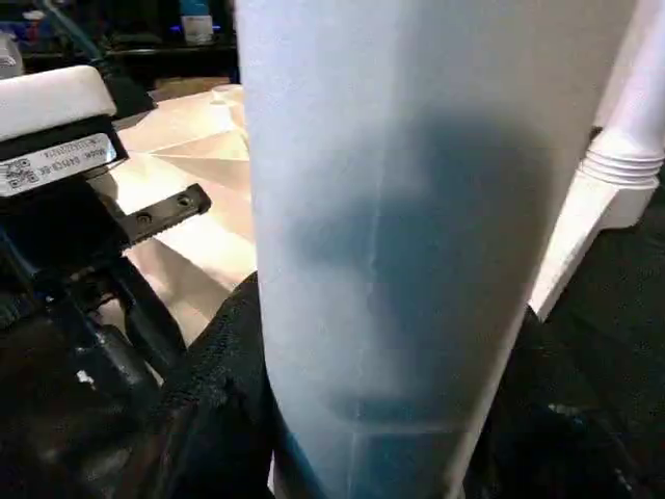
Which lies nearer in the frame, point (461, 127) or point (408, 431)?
point (461, 127)

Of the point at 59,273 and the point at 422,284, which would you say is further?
the point at 59,273

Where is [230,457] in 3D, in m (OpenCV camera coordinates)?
(-0.015, 0.031, 0.062)

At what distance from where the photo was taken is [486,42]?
0.124 feet

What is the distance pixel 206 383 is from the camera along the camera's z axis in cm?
6.3

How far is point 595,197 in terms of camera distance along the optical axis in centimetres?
31.3

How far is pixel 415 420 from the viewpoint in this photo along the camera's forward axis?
62mm

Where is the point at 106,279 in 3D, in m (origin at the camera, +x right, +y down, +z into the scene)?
(-0.101, 0.012, 0.186)

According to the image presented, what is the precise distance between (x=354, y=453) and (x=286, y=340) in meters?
0.023

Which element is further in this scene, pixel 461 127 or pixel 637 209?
pixel 637 209

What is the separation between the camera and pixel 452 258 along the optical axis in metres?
0.049

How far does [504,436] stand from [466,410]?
1.0 centimetres

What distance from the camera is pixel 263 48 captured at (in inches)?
1.80

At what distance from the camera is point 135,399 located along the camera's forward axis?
0.543ft

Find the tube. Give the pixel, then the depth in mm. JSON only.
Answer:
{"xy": [404, 238], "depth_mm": 48}

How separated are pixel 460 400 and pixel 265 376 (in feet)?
0.106

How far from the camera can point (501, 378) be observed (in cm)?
6.7
